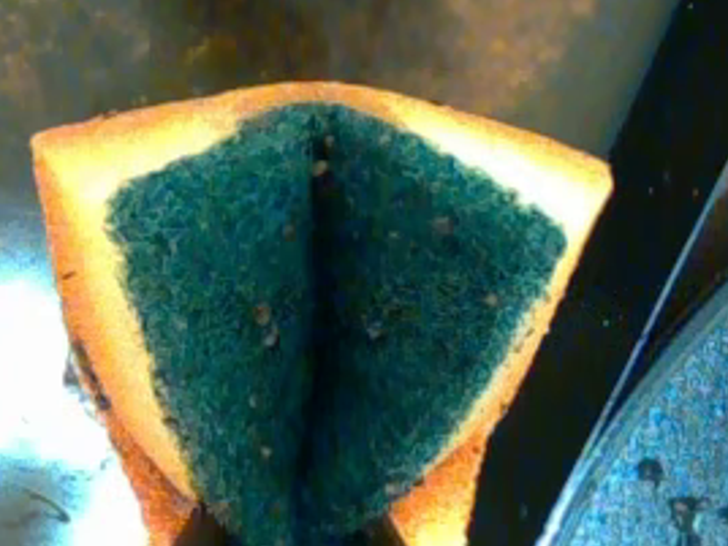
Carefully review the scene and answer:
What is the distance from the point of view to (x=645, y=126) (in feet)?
0.676

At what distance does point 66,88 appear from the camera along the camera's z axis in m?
0.188

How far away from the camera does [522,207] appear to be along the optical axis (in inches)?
3.15

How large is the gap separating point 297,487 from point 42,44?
0.139 metres

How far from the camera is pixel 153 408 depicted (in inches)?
3.06

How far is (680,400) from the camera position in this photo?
9.47 inches

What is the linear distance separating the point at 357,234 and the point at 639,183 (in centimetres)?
13.6

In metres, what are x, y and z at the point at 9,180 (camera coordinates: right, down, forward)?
(-0.080, -0.021, 0.192)

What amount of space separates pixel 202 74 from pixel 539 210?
0.129 m

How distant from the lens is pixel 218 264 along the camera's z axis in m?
0.078

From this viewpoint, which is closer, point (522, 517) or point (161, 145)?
point (161, 145)

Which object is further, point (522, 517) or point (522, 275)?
point (522, 517)

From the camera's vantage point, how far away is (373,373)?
0.083 metres

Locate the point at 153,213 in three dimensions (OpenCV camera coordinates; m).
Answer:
(-0.018, -0.005, 0.076)

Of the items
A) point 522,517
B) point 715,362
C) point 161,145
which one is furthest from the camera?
point 715,362

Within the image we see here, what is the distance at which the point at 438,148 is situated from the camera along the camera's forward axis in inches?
3.17

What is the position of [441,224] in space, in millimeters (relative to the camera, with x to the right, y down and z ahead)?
(7, -4, 80)

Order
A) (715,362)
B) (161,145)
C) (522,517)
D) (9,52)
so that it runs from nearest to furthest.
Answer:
(161,145) < (9,52) < (522,517) < (715,362)

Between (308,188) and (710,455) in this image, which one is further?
(710,455)

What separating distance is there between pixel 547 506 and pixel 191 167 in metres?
0.150

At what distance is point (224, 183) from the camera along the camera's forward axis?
7.9 cm

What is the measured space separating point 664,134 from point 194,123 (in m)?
0.145
